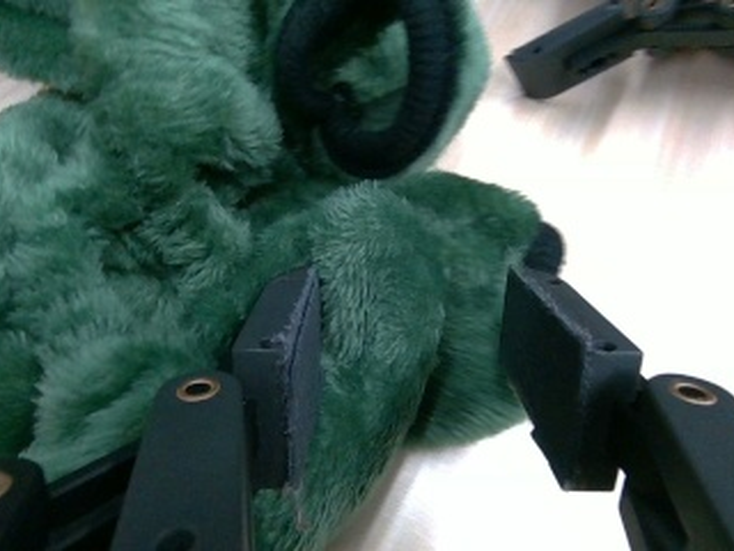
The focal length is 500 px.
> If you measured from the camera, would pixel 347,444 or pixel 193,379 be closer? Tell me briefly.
That's pixel 193,379.
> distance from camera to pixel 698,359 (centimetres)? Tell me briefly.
15 centimetres.
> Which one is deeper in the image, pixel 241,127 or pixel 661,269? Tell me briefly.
The farther one is pixel 661,269.
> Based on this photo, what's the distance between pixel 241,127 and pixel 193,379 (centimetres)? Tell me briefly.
Somewhere around 6 centimetres.
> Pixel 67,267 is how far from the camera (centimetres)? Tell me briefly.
About 10 centimetres.
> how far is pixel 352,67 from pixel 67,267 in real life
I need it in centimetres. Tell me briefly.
I get 8 centimetres.
